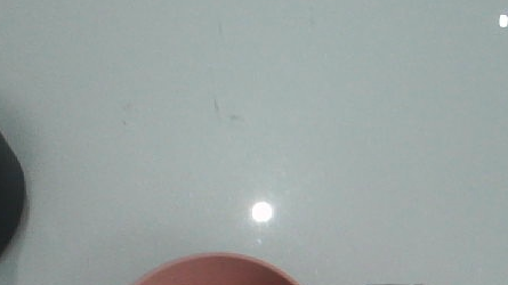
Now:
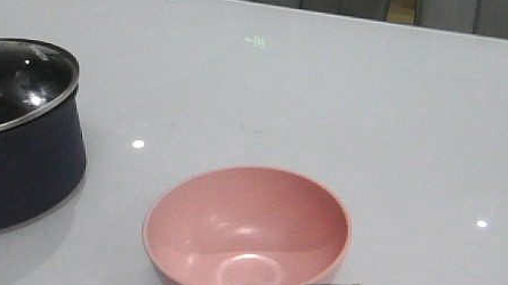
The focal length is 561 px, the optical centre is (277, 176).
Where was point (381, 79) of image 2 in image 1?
[395, 22]
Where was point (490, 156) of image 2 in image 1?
out of view
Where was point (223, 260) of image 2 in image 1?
out of view
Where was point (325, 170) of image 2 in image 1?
[316, 197]
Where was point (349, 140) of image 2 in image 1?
[348, 141]
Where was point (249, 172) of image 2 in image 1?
[213, 269]
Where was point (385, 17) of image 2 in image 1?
out of view
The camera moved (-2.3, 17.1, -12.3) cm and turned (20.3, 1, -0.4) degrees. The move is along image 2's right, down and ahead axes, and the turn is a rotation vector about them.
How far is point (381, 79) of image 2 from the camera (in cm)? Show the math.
Match in image 1: (395, 22)
Lens distortion: small
With the camera's turn undone = (395, 22) rotated by (-20.3, -1, 0.4) degrees = (381, 226)
Shift in y = 226 − 79 = 147 px
Pixels from centre = 226 − 176 = 50 px
Depth = (focal length × move down − pixels from centre × move ahead) ÷ shift = (561 × 17.1 − 50 × (-12.3)) ÷ 147 = (9593.1 − (-615)) ÷ 147 = 10208.1 ÷ 147 = 69.4 cm
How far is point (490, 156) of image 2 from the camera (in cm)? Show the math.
Match in image 1: out of view, so can't triangulate
Depth by eye ≈ 55.0 cm
